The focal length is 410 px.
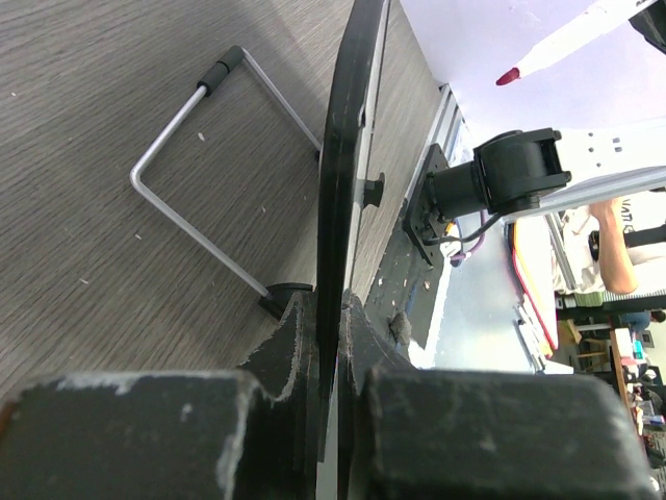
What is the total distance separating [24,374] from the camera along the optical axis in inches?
6.15

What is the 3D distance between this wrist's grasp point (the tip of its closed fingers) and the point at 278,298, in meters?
0.12

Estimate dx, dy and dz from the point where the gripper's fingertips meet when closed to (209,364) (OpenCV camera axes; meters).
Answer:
(-0.065, 0.043, 0.073)

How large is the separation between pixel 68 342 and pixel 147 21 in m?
0.18

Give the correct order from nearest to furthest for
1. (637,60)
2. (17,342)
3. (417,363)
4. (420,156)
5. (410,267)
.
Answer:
(17,342)
(417,363)
(410,267)
(420,156)
(637,60)

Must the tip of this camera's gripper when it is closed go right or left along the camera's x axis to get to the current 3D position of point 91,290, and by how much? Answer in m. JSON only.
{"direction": "left", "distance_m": 0.105}

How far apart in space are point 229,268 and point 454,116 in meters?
0.60

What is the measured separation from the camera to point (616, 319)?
2947 mm

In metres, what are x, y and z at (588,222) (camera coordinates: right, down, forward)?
(0.868, -0.102, 1.381)

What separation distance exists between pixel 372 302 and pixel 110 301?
23.2 cm

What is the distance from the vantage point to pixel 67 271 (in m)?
0.17

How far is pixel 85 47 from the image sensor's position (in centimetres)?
20.3

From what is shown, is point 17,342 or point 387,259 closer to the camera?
point 17,342

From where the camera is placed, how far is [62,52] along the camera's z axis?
0.19m

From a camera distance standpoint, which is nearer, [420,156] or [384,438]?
[384,438]

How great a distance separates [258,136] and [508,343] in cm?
57.8

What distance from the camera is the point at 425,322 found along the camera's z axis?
0.44 meters

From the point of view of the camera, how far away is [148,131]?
221 mm

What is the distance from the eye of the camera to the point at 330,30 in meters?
0.41

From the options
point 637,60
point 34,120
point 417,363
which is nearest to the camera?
point 34,120

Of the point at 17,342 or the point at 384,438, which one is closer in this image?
the point at 384,438

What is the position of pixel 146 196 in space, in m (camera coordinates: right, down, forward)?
(-0.098, -0.029, 0.212)

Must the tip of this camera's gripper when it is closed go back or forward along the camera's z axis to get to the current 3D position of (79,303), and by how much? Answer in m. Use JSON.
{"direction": "forward", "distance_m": 0.027}

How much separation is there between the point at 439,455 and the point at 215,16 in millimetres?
325

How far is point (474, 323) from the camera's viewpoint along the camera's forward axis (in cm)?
57.3

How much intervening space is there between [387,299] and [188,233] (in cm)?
22.2

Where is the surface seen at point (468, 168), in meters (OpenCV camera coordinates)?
(0.159, -0.099, 0.481)
